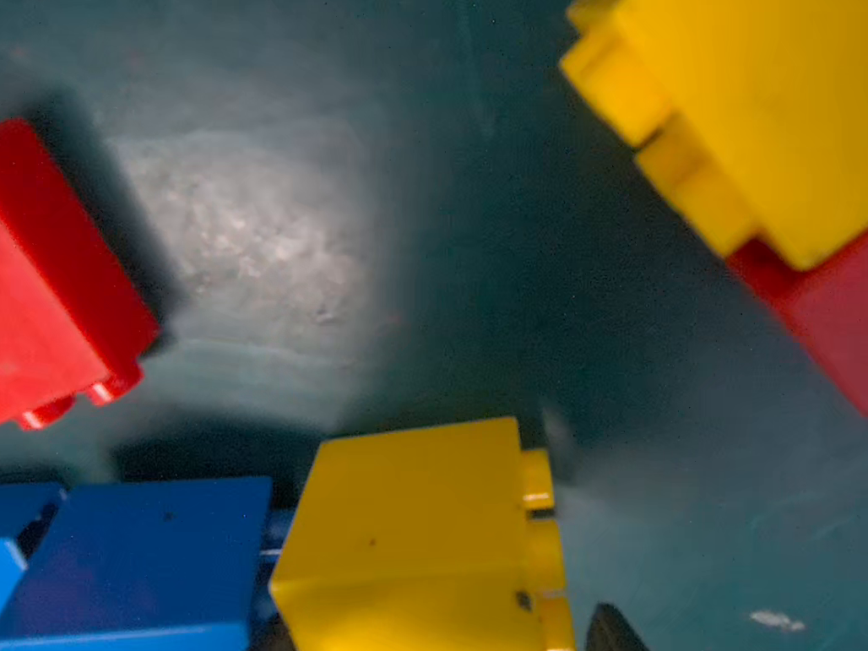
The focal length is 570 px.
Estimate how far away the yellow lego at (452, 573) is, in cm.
8.2
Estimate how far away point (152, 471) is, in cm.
11.9
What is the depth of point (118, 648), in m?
0.090
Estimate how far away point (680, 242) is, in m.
0.091
